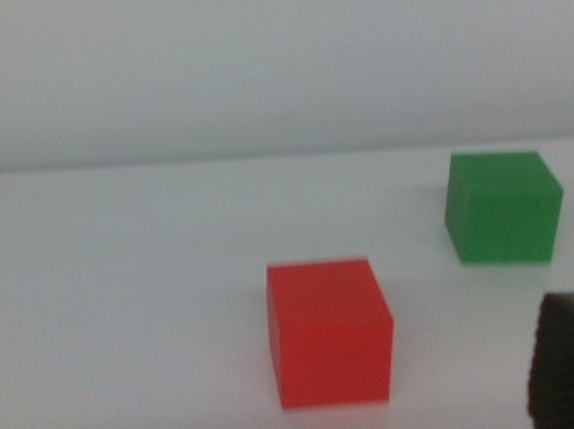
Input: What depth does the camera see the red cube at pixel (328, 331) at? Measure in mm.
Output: Its depth is about 333 mm.
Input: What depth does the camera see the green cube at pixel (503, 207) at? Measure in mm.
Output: Its depth is about 431 mm.
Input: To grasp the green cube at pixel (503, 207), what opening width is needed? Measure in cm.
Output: I'd estimate 6.4 cm.
